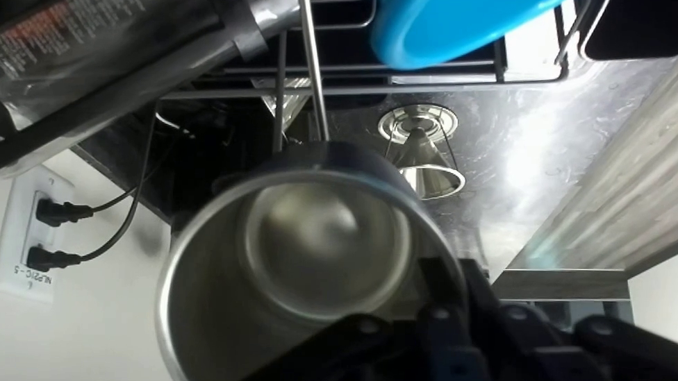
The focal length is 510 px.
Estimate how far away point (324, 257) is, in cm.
22.2
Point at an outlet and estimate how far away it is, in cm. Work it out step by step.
Pixel: (33, 230)
Edge pixels: (19, 296), (48, 169)
Size in pixels = sqrt((48 - 19)^2 + (296 - 169)^2) = 130 px
Actual size: about 11.8 cm
Distance from the camera = focal length * actual size / size in pixels = 510 * 11.8 / 130 = 46.3 cm
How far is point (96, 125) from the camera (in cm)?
25.1
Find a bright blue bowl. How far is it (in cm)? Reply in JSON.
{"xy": [465, 14], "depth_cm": 17.3}
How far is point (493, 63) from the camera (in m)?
0.28
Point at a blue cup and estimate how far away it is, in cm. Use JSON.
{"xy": [311, 249], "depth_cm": 22.1}
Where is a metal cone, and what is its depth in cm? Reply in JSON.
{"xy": [428, 170], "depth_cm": 62.3}
